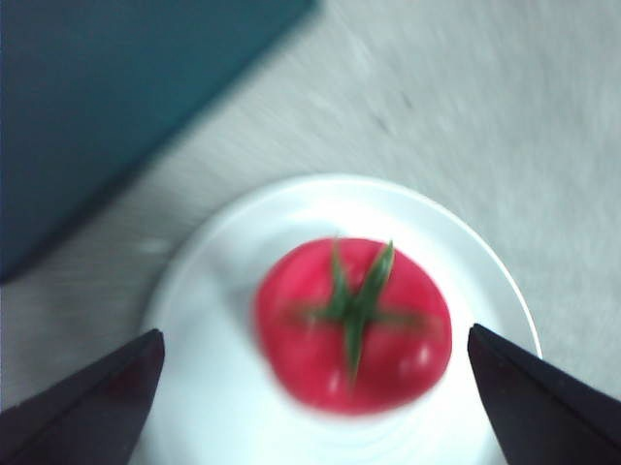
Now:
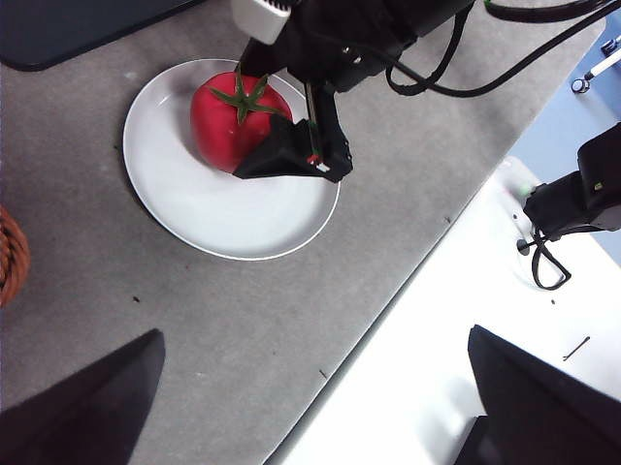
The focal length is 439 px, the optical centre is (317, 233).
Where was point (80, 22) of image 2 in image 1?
[62, 177]
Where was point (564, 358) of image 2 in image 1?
out of view
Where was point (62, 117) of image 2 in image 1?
[48, 356]
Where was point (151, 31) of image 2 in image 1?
[179, 155]
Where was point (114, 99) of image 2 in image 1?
[129, 296]
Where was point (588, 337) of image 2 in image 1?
out of view
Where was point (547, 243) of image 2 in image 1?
out of view
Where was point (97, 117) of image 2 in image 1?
[103, 340]
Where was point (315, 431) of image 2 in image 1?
out of view
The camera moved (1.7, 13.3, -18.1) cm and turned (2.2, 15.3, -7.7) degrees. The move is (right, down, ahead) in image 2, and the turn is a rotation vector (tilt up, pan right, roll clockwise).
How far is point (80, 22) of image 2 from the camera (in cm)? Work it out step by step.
Same point in image 1: (62, 177)
Lens distortion: small
Without the rotation = (62, 177) rotated by (-2.2, -15.3, 7.7) degrees = (-114, 133)
Disparity in x = -114 - 80 = -194 px
Pixels from centre = -114 - 317 = -431 px
Depth = (focal length × move right - pixels from centre × move ahead) / disparity = (439 × 1.7 - (-431) × (-18.1)) / (-194) = (746.3 - 7801.1) / (-194) = -7054.8 / (-194) = 36.4 cm
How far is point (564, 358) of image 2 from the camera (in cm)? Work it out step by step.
Same point in image 1: out of view, so can't triangulate
Depth ≈ 48.8 cm
